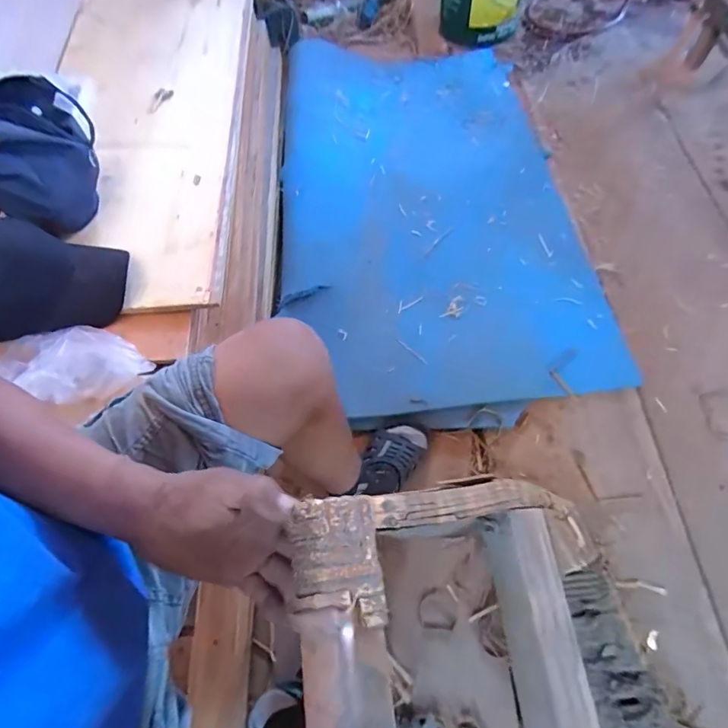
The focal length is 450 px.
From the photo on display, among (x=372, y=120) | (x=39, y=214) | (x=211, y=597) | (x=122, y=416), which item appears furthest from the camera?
(x=372, y=120)

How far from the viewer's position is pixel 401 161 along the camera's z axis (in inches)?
46.17

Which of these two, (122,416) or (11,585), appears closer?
(11,585)

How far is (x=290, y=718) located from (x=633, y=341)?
0.937 m

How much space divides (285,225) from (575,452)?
31.68 inches

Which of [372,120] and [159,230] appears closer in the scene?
[159,230]

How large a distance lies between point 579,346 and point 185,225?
80.0 centimetres

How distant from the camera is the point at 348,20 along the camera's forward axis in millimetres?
1744

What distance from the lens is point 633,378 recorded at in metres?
0.917

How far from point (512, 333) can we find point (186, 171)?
701 millimetres

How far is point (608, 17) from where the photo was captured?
5.329 feet

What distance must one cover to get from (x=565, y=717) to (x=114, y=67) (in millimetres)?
1241

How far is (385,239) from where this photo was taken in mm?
1107

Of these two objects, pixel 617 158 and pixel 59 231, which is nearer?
pixel 59 231

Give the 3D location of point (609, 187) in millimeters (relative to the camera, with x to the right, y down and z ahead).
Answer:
(645, -465, 1230)

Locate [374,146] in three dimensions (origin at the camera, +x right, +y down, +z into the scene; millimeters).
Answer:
(23, -570, 1188)

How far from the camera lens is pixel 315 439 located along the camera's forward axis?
1.692ft

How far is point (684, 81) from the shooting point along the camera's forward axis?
139.0cm

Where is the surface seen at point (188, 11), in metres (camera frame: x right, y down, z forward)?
(-0.393, -0.782, 0.989)

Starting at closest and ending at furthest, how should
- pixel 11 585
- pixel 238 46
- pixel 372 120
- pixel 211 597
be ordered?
pixel 11 585 → pixel 211 597 → pixel 238 46 → pixel 372 120

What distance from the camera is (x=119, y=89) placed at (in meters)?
0.882

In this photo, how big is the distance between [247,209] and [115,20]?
1.856 ft

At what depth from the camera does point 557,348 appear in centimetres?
95.9
